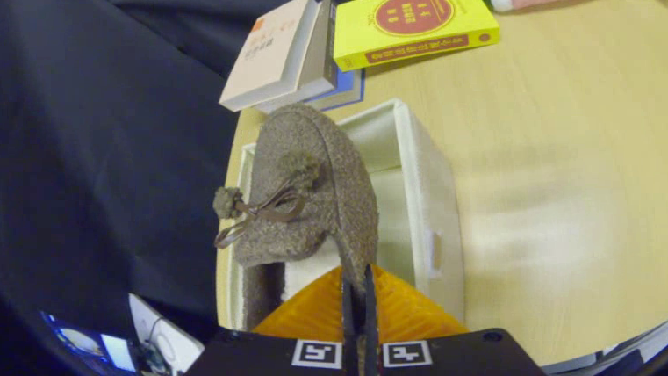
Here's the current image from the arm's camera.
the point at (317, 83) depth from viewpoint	16.7 inches
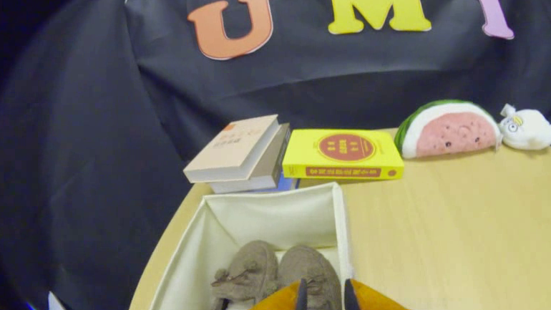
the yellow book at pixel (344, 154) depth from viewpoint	19.9 inches
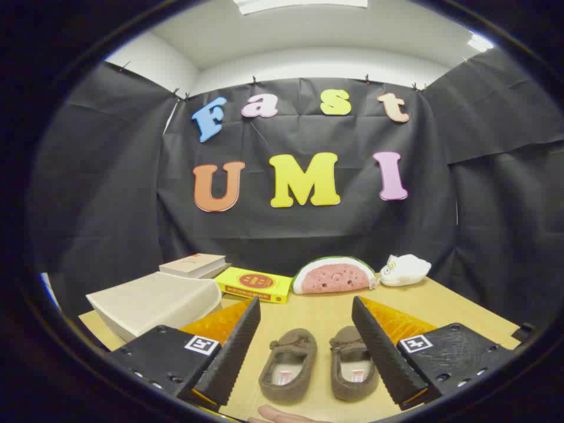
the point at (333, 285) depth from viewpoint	22.8 inches
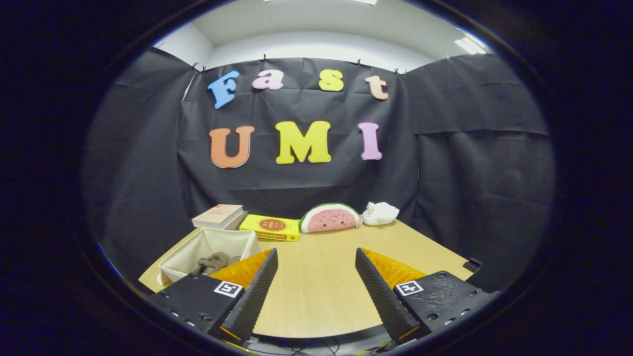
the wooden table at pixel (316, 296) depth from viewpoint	12.1 inches
